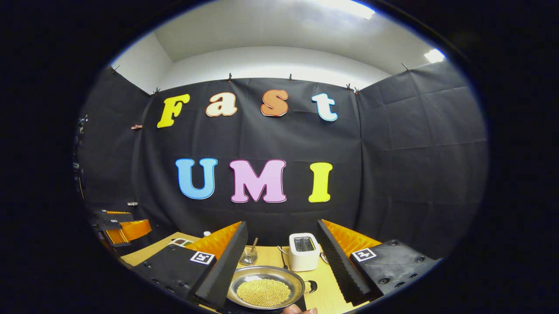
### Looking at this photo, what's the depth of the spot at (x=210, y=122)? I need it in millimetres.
929 mm

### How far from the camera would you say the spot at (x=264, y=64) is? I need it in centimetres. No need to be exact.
121 cm

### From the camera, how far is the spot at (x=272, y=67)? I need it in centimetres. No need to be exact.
122 cm

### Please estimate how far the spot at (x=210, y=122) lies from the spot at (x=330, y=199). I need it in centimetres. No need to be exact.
110 cm

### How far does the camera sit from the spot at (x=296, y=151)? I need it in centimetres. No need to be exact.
96 cm

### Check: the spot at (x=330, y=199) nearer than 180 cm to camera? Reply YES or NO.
YES

